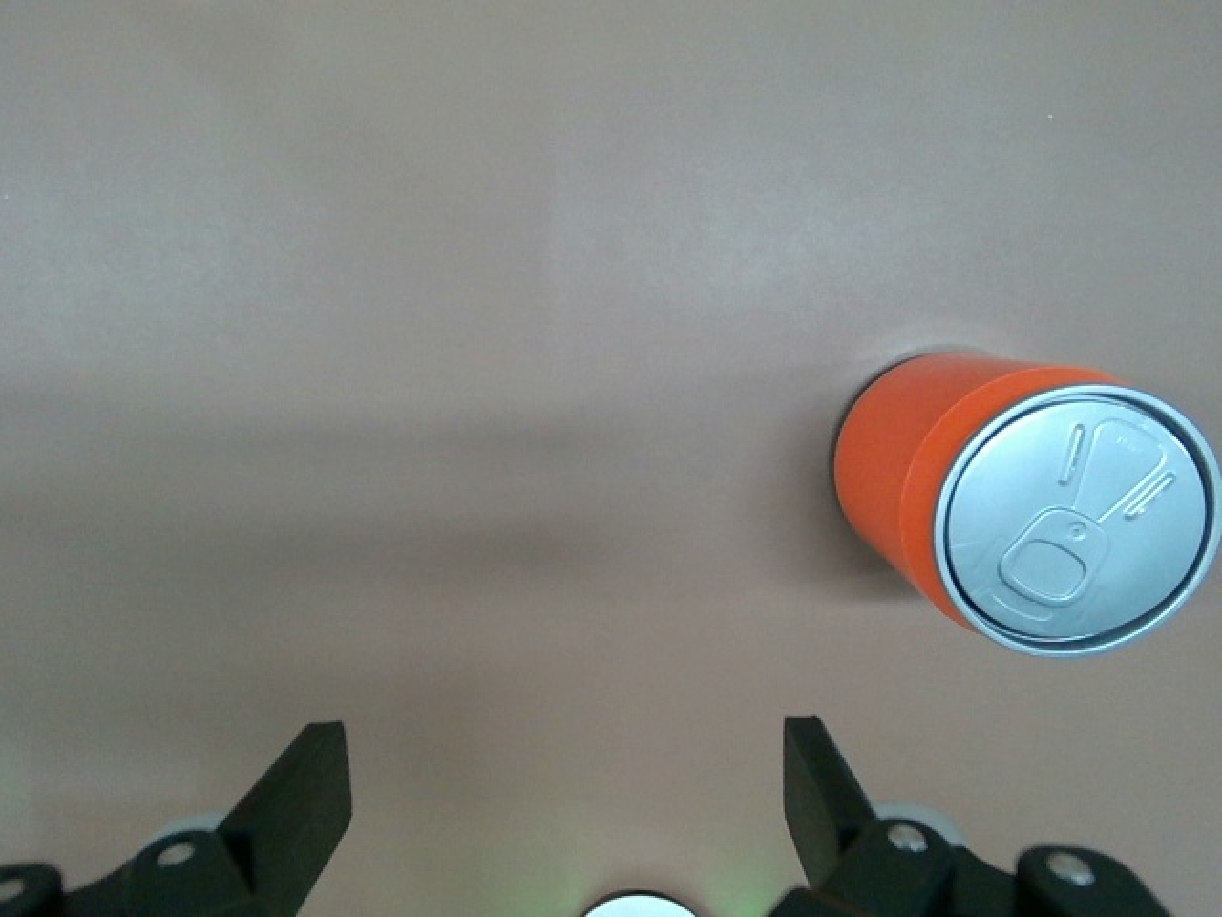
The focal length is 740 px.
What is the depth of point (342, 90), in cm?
58.6
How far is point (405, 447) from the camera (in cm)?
64.3
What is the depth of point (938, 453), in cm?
44.1
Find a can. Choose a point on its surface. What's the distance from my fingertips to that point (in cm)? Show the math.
Where the fingertips would meet: at (567, 730), depth ≈ 16.4 cm
Can: at (1041, 495), depth ≈ 42.1 cm
Forward = object depth − fingertip depth = 42.1 − 16.4 = 25.7 cm
Right of the fingertips ≈ 25.5 cm
Down from the fingertips ≈ -4.0 cm
Total distance = √(forward² + right² + down²) = √(25.7² + 25.5² + (-4.0)²) = 36.4 cm
